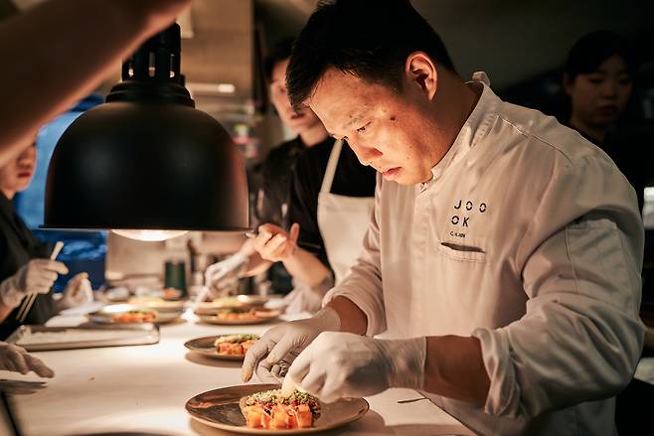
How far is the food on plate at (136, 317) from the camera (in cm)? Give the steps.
Edge pixels: (111, 317), (156, 317)
Real span ≈ 19.7 cm
Span in pixels = 156 - 111 = 45 px
Focal length ≈ 630 px
Depth = focal length · real span / span in pixels = 630 · 19.7 / 45 = 275.8 cm
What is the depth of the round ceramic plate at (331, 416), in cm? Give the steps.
Edge pixels: (184, 407), (369, 407)
Real span ≈ 39.1 cm
Span in pixels = 369 - 184 = 185 px
Depth = focal length · real span / span in pixels = 630 · 39.1 / 185 = 133.2 cm
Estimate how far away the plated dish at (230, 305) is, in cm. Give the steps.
Edge pixels: (194, 308), (267, 299)
Real span ≈ 37.1 cm
Span in pixels = √((267 - 194)² + (308 - 299)²) = 74 px
Depth = focal length · real span / span in pixels = 630 · 37.1 / 74 = 315.9 cm
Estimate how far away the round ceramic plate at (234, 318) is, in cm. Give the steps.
Edge pixels: (199, 321), (278, 316)
Real span ≈ 33.5 cm
Span in pixels = √((278 - 199)² + (321 - 316)²) = 79 px
Depth = focal length · real span / span in pixels = 630 · 33.5 / 79 = 267.2 cm
